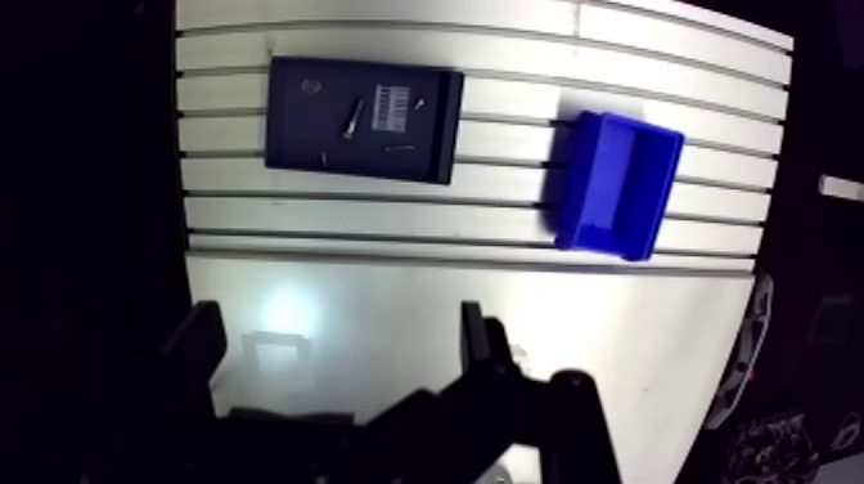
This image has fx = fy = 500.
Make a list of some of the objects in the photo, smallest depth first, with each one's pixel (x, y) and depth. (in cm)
- metal screw: [310, 86]; 51.6 cm
- black tray: [400, 122]; 53.3 cm
- blue plastic bin: [621, 173]; 56.4 cm

